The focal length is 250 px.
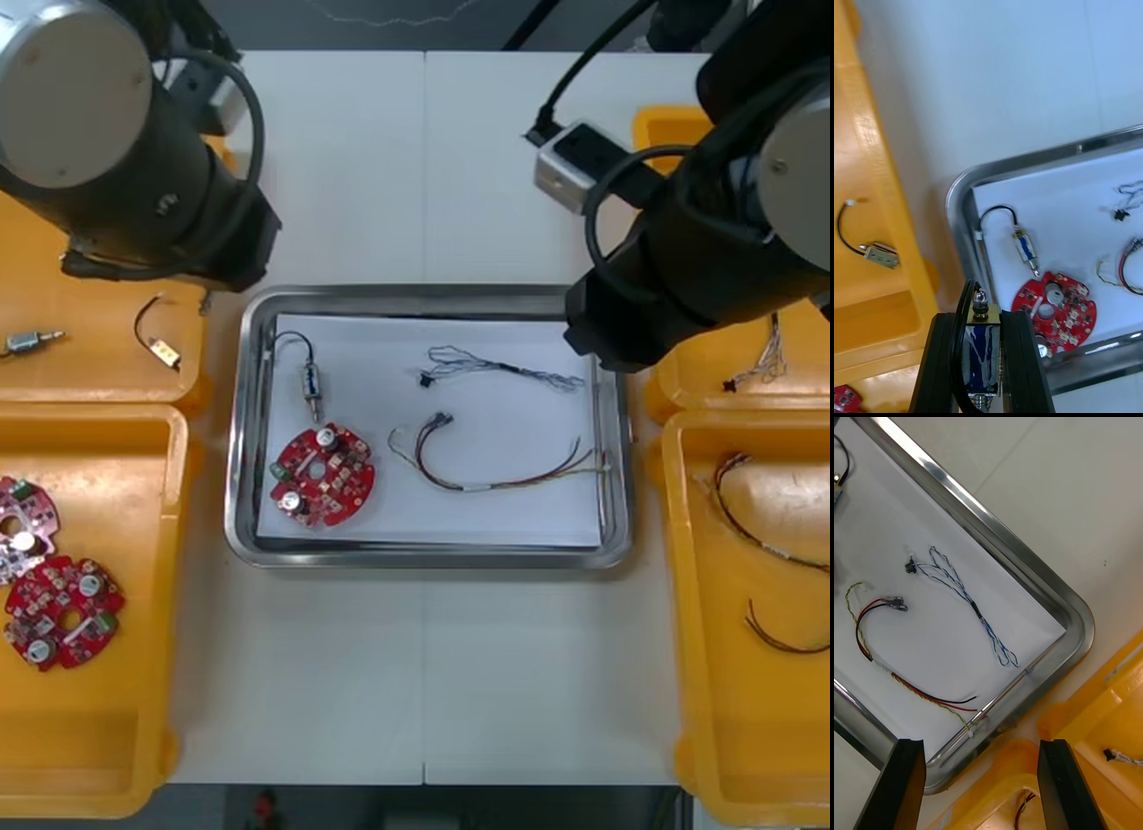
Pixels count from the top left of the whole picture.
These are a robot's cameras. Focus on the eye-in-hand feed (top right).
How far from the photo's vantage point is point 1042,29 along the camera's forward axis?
0.749 feet

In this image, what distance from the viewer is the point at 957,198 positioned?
0.225m

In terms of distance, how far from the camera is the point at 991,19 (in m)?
0.224

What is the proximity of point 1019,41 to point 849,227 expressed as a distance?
0.779 ft

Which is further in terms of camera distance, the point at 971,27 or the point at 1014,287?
the point at 1014,287

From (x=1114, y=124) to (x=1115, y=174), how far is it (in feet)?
0.164

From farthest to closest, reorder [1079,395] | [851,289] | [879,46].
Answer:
1. [1079,395]
2. [851,289]
3. [879,46]

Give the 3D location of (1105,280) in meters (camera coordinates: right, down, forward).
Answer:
(0.136, 0.089, 0.279)

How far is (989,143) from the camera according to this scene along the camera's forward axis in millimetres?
244

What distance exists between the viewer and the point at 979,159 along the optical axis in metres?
0.246

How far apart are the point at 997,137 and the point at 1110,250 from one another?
17.2 centimetres

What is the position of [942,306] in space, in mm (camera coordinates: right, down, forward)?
(-43, 115, 274)

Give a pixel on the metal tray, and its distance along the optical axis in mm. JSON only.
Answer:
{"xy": [960, 213], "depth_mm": 232}

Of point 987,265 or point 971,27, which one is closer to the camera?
point 971,27

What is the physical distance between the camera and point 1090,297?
281mm

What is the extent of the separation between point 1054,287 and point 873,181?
199mm

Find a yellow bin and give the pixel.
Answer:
[873, 193]

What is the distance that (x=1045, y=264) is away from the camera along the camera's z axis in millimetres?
270

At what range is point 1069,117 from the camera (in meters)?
0.245
